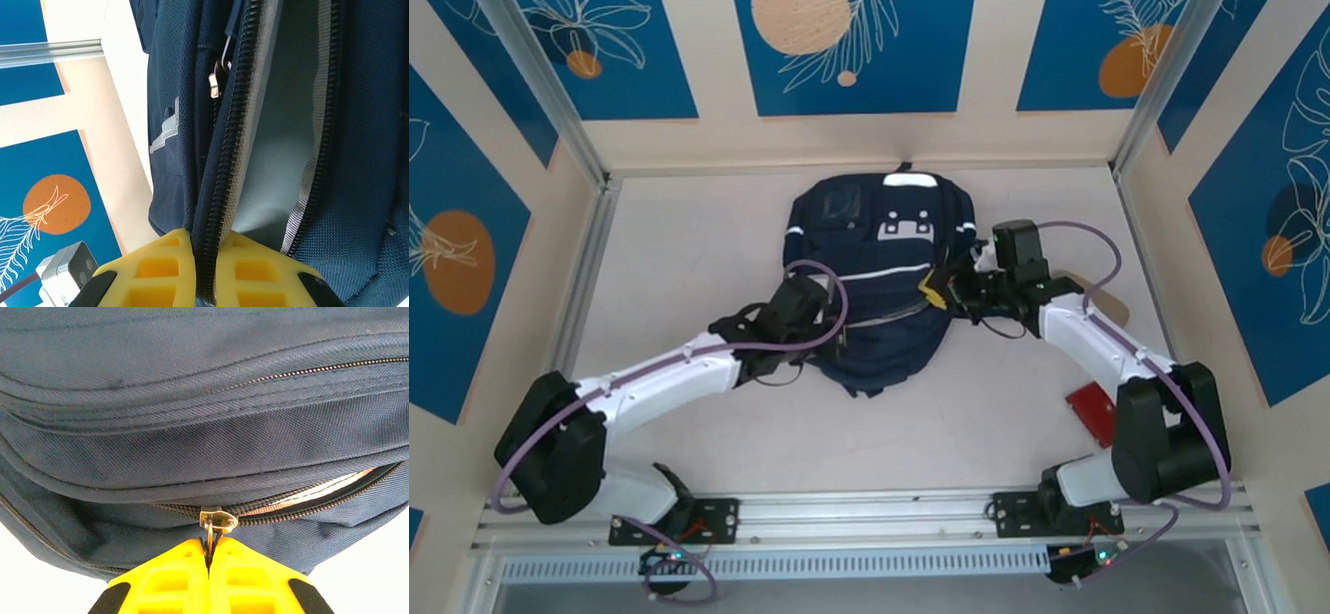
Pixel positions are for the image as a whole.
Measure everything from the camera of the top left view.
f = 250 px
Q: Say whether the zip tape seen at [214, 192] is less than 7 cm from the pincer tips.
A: Yes
